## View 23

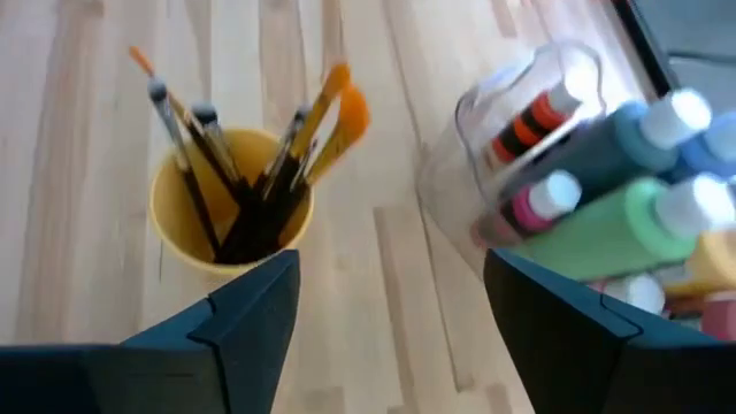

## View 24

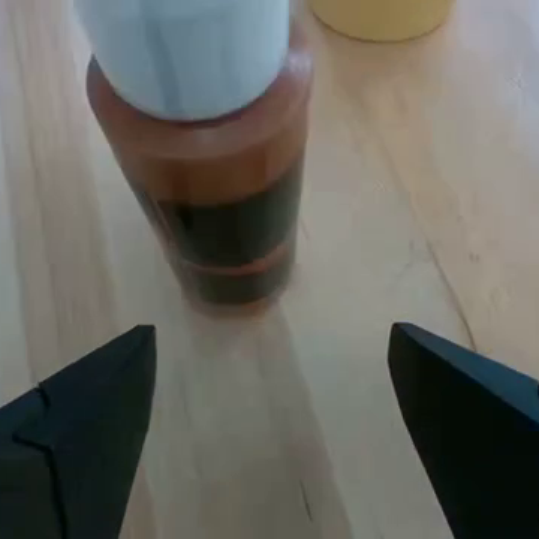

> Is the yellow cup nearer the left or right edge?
right
